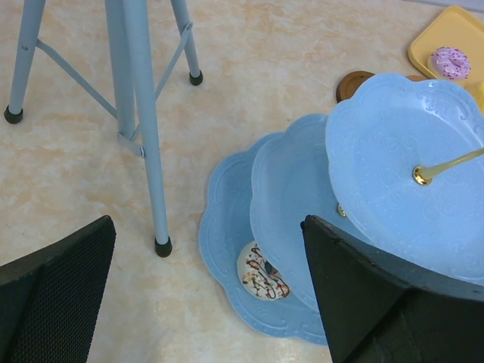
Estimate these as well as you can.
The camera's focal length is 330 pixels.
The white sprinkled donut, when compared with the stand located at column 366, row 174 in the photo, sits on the left.
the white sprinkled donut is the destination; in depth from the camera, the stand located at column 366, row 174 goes farther
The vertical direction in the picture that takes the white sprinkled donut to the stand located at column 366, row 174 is up.
